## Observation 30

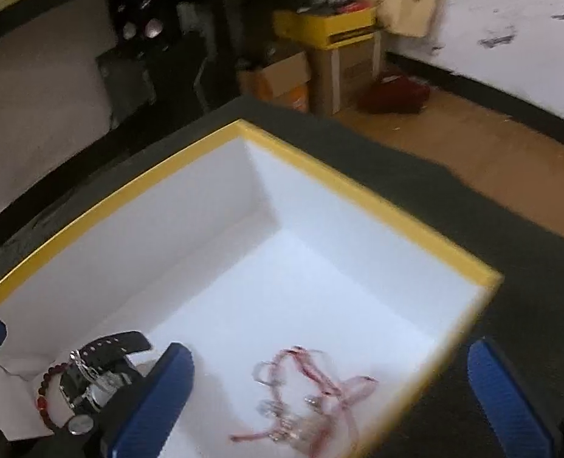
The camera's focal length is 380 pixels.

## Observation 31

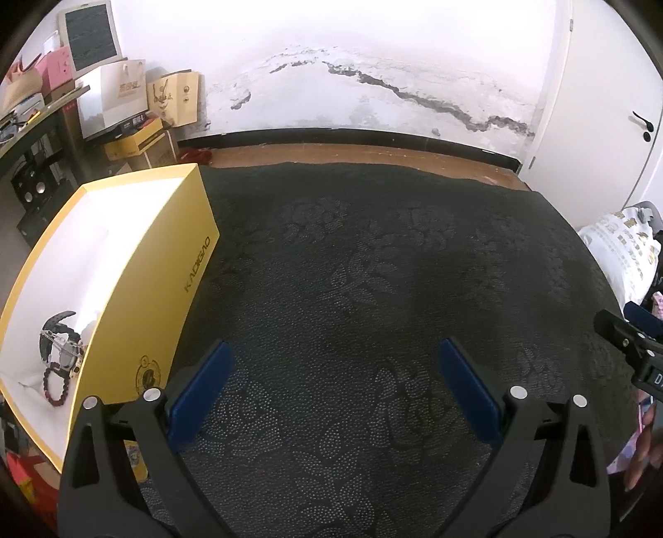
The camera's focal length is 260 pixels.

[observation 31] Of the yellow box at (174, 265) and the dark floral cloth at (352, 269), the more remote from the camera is the dark floral cloth.
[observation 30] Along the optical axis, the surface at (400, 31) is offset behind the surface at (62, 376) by 39.8 inches.
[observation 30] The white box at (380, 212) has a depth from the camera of 9.1 inches.
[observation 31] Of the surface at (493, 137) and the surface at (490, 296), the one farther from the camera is the surface at (493, 137).
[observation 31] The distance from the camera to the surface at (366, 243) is 12.2 inches.
